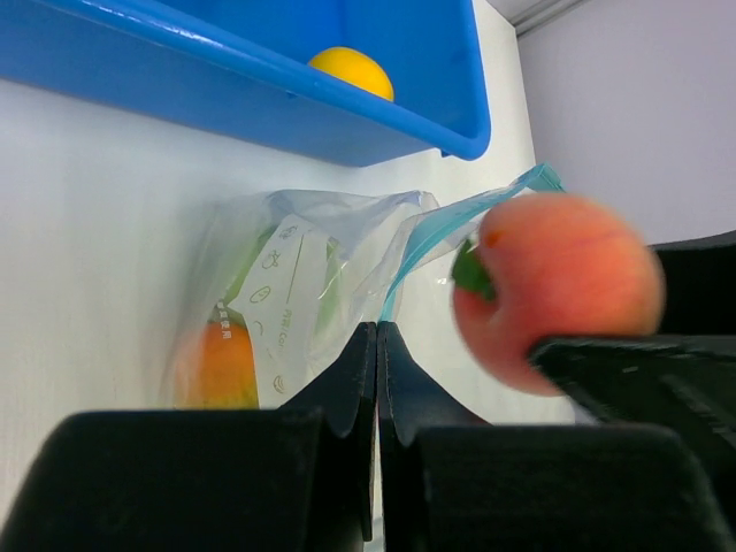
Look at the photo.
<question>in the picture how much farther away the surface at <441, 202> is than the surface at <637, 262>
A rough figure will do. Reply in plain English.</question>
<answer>By about 38 centimeters.</answer>
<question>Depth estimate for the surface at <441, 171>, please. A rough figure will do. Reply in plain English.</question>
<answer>It's about 54 centimeters away.</answer>
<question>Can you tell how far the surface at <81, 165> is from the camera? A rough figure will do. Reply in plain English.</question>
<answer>Its depth is about 27 centimeters.</answer>
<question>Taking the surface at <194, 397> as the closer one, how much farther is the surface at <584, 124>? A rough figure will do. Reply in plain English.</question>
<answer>That's about 47 centimeters.</answer>
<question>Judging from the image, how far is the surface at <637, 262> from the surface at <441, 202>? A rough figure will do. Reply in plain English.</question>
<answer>The distance is about 39 centimeters.</answer>
